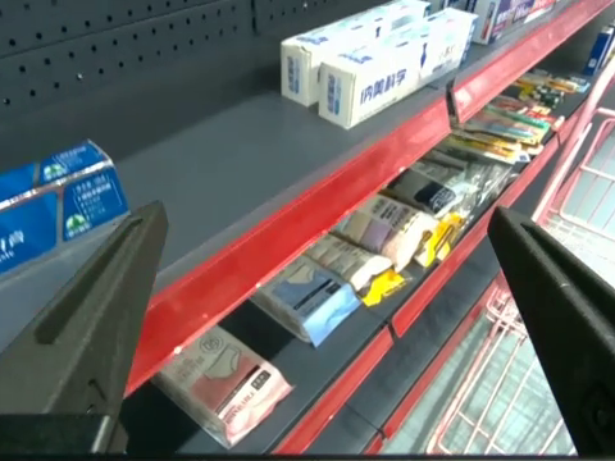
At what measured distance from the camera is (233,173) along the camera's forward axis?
1.072 feet

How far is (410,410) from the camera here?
1.01m

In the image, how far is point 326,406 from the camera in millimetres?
636

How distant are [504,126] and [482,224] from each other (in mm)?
379

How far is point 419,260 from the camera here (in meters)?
0.81

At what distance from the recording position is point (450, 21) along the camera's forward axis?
1.467 ft

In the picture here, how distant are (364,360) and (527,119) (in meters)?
0.89

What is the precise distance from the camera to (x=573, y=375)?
3.47 inches

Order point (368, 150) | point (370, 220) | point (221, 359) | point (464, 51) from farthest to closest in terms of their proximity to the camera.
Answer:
point (370, 220), point (221, 359), point (464, 51), point (368, 150)

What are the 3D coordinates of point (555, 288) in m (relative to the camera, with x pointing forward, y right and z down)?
(0.095, 0.056, 0.013)

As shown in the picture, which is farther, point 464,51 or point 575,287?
point 464,51

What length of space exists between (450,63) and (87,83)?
1.313ft

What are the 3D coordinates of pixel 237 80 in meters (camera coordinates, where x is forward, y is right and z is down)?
(0.470, -0.078, -0.168)

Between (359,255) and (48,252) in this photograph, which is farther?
(359,255)

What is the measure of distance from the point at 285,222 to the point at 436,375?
3.285ft

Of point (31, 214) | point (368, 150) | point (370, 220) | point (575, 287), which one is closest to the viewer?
point (575, 287)

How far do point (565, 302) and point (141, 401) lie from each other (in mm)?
641

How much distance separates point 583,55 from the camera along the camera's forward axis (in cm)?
147.7

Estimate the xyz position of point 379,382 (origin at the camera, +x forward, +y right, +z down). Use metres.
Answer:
(1.043, 0.180, 0.379)

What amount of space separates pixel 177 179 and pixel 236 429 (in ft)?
1.28

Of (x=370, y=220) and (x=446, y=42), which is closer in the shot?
(x=446, y=42)

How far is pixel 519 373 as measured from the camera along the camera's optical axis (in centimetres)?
118.3

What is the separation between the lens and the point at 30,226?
9.74 inches
